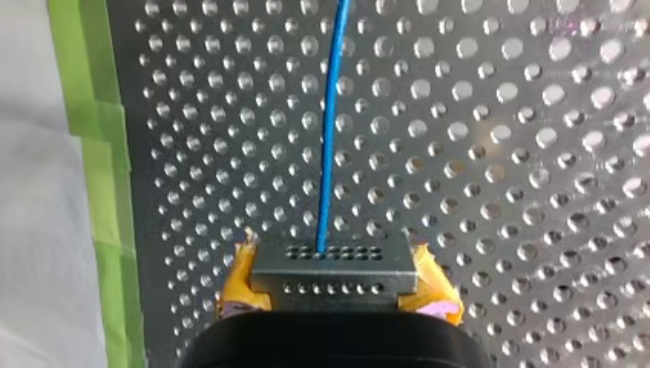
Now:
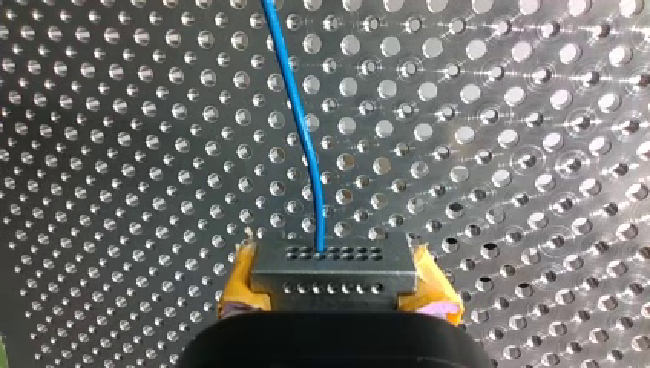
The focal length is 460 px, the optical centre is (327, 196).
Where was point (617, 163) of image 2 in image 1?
out of view
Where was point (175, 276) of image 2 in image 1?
hidden
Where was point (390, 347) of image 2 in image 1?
on the gripper
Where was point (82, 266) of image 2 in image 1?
hidden
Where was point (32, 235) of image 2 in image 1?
[193, 252]
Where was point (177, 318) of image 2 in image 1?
hidden
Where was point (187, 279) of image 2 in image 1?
hidden
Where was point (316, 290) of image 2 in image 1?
moved
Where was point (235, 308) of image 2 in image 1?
on the gripper
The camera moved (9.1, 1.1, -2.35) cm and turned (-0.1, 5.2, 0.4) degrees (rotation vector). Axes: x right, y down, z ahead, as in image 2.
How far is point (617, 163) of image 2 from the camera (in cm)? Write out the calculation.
Same point in image 1: out of view, so can't triangulate
Depth: about 21.5 cm
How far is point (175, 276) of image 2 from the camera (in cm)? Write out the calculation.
Same point in image 1: hidden, so can't triangulate
Depth: about 31.2 cm
